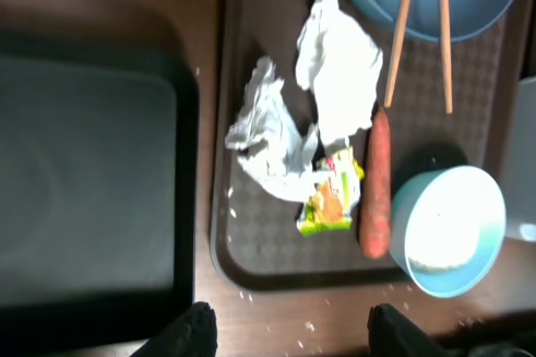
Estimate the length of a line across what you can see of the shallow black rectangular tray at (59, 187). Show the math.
Physical size ≈ 19.9 cm
Opposite edges: (68, 40), (68, 349)
Apparent size = 349 - 40 = 309 px
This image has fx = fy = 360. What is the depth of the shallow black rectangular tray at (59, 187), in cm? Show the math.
Depth = focal length × physical size / apparent size = 360 × 19.9 / 309 = 23.2 cm
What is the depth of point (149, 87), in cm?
24.1
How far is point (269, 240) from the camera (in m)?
0.296
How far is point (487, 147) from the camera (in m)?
0.375
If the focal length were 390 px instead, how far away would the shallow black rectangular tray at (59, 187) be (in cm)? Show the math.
Depth = focal length × physical size / apparent size = 390 × 19.9 / 309 = 25.1 cm
